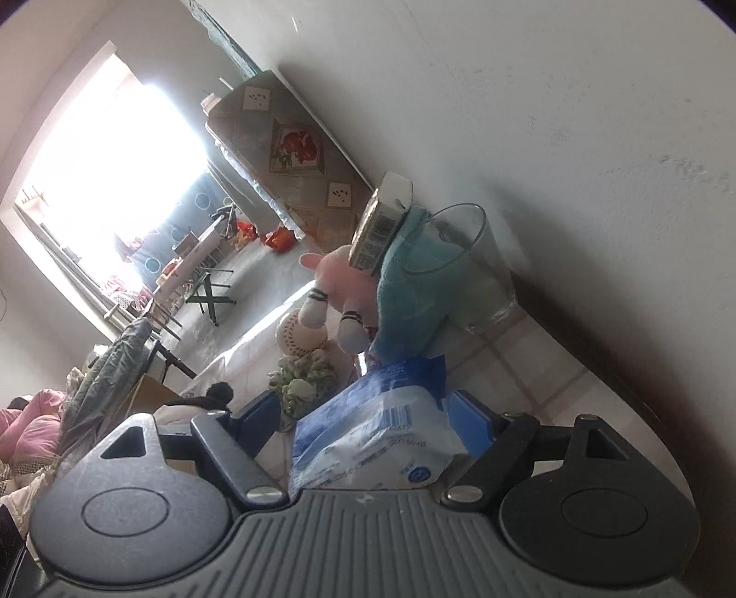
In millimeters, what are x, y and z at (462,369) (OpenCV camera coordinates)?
(69, 42, 242)

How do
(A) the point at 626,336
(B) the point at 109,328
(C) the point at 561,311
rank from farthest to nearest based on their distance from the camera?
(B) the point at 109,328
(C) the point at 561,311
(A) the point at 626,336

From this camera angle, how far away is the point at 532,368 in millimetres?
201

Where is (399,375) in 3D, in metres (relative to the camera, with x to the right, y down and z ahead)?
(0.020, 0.039, 0.214)

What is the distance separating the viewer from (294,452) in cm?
23.2

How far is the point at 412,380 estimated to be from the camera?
209 millimetres

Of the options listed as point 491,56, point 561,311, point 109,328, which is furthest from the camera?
point 109,328

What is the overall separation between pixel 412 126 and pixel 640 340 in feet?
0.737

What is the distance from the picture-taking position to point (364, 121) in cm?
36.5

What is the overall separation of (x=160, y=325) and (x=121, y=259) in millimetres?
1206

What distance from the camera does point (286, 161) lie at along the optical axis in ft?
2.149

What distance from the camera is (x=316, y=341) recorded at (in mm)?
358

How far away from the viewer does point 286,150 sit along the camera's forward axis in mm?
643

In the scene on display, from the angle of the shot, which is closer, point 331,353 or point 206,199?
point 331,353

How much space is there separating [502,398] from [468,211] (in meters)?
0.128

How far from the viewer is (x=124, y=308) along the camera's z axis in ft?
9.590

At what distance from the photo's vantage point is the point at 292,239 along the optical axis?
2282 millimetres

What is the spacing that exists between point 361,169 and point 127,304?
344.2cm

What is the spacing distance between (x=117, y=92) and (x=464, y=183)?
4.014 m

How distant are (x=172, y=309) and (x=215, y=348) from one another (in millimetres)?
1692

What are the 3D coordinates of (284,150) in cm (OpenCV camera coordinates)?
(-17.1, -33.4, 64.3)

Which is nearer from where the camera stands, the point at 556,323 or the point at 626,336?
the point at 626,336

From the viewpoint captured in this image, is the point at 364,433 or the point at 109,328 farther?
the point at 109,328
